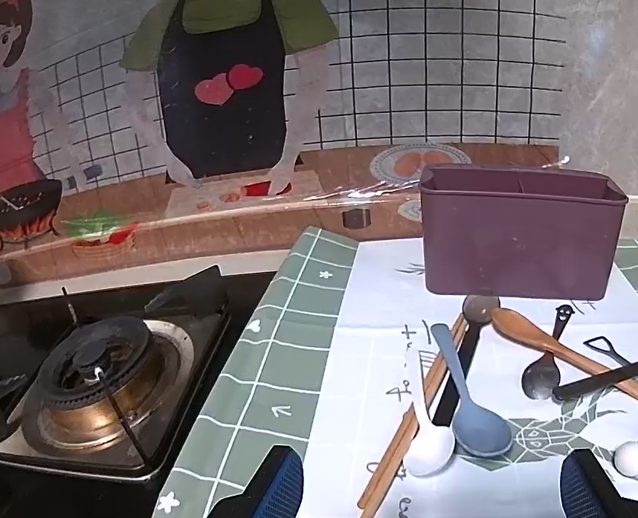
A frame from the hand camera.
- Find a white spoon. Give the pixel, then the depth in centimetres.
- (428, 449), 25.7 centimeters
- Check whether the camera can see a purple utensil holder. (Y/N)
- Y.
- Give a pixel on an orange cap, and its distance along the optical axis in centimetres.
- Not found.
- Point to the green-checked mat, then give the depth in centimetres.
- (249, 395), 31.9 centimeters
- Please give distance of the surface at (508, 117) from the surface at (435, 28).
- 13.5 centimeters.
- What depth would a depth sensor at the camera report for the blue spoon?
- 26.4 centimeters.
